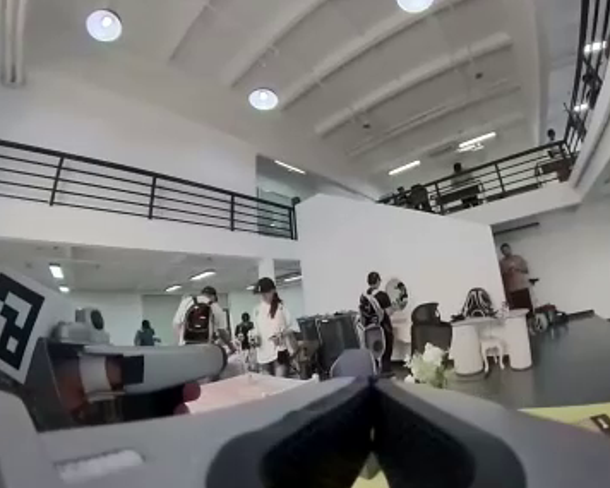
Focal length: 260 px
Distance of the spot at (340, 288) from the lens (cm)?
457.6 cm.
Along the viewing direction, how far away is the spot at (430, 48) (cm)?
392.1 cm.
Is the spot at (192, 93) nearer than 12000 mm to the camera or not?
Yes.
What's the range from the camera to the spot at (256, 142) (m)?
5.503 m.
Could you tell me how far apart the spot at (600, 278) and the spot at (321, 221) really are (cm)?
586.1 cm.
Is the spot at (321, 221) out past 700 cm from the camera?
No.
